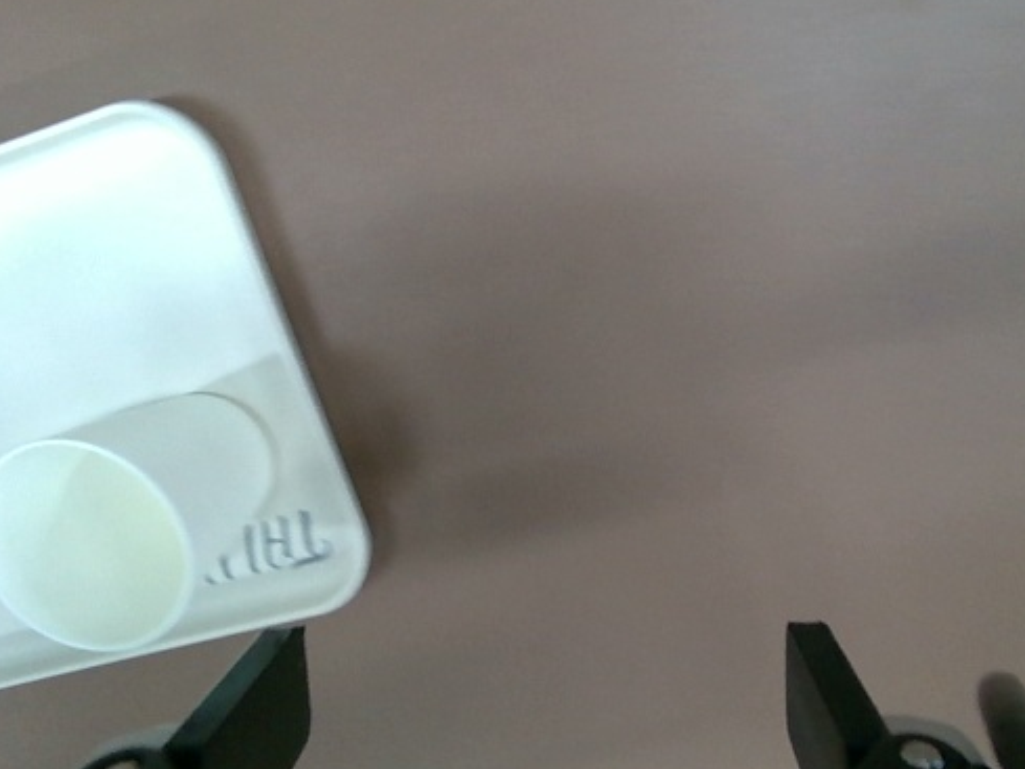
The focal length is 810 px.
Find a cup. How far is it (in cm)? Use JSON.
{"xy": [103, 518], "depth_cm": 29.3}
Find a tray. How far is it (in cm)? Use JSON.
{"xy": [99, 286], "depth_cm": 32.5}
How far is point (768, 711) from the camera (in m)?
0.351
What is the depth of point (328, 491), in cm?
34.1
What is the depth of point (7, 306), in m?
0.330
